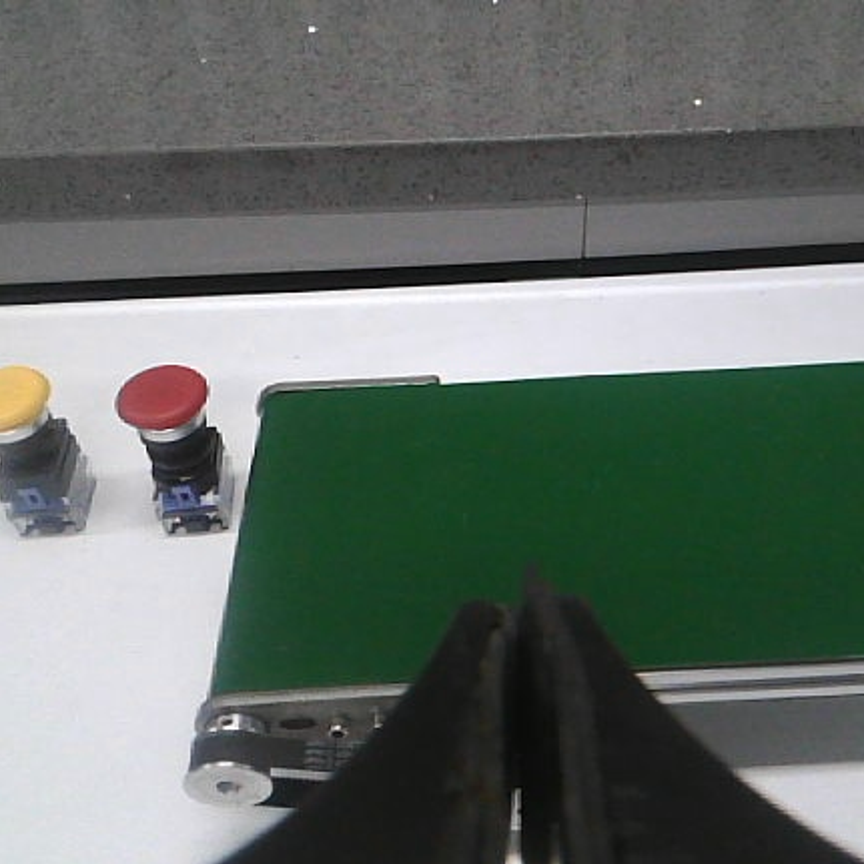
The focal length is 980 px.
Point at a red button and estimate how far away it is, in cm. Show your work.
Position in the image: (165, 395)
Opposite edges: (117, 397), (207, 397)
Span in the image = 207 - 117 = 90 px
Actual span ≈ 3.8 cm
Distance = focal length · actual span / span in the image = 980 · 3.8 / 90 = 41.4 cm
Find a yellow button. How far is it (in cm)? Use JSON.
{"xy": [5, 399], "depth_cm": 42.1}
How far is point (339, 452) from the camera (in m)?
0.41
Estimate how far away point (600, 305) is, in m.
0.58
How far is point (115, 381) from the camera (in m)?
0.54
